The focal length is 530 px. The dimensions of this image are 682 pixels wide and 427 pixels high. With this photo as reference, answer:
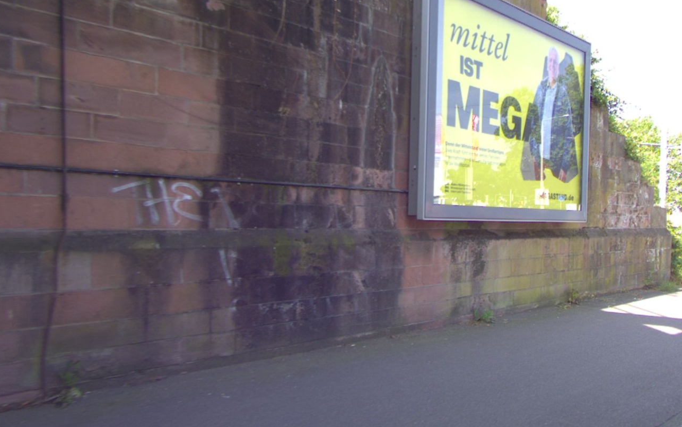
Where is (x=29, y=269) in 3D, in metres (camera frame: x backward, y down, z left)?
(-3.81, 0.38, 2.20)

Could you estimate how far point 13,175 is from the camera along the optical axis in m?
3.81

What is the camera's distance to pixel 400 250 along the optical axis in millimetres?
6065

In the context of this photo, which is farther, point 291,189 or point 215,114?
point 291,189

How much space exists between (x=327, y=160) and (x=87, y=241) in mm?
2401

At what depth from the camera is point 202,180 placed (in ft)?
15.3

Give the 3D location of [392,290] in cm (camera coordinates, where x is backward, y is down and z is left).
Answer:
(-599, 85, -60)

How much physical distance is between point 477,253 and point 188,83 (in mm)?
4238

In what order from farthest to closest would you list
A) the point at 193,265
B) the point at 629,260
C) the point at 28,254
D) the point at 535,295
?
1. the point at 629,260
2. the point at 535,295
3. the point at 193,265
4. the point at 28,254

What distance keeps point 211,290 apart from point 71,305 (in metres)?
1.10

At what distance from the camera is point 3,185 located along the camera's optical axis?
3.77 metres

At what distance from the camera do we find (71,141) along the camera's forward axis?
13.2ft

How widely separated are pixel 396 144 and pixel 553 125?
307 cm

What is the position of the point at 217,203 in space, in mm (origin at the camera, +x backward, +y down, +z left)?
(-4756, -83, 1100)

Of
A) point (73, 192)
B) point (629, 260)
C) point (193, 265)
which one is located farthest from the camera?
point (629, 260)

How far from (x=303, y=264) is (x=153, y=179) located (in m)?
1.63

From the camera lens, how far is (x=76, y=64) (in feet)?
13.3

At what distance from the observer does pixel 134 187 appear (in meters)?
4.33

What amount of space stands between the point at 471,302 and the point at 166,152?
431 cm

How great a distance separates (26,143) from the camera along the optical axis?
3.88 meters

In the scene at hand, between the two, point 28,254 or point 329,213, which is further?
point 329,213

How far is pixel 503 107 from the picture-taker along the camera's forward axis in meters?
6.97

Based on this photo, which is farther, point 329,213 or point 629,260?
point 629,260
